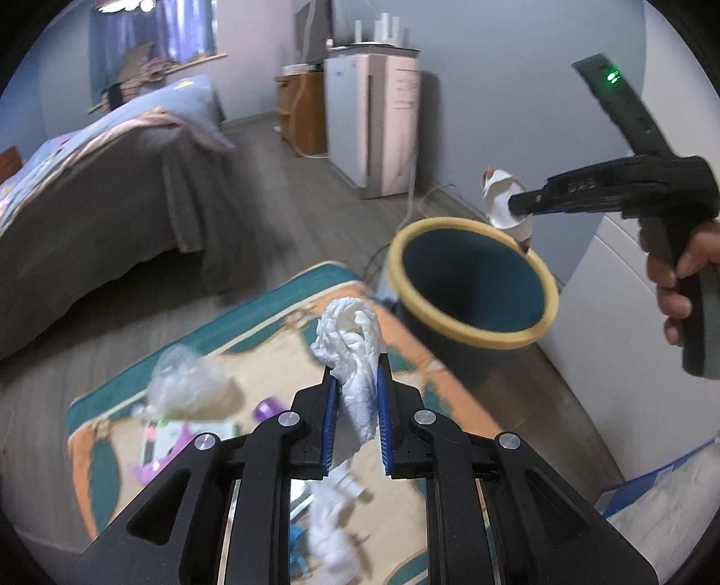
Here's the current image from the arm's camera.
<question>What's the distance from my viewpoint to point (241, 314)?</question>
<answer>33.2 centimetres.</answer>
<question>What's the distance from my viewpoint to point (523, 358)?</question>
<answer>55.3 centimetres.</answer>
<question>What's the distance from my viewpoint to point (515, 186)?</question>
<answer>20.3 centimetres.</answer>
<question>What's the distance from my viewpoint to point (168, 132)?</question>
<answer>43.2 centimetres.</answer>
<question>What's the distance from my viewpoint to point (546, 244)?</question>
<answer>63.0 centimetres.</answer>
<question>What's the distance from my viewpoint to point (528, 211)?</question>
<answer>18.8 centimetres.</answer>
